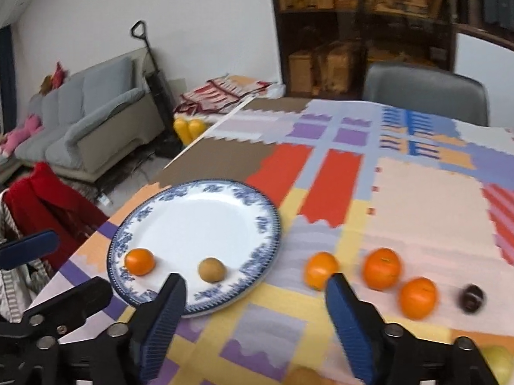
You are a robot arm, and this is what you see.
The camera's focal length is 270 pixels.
Is the red garment at (x=40, y=201) closer to the right or left edge of the photo? Answer: left
From the viewpoint of someone looking out from the camera, is the red garment at (x=40, y=201) on their left or right? Answer: left
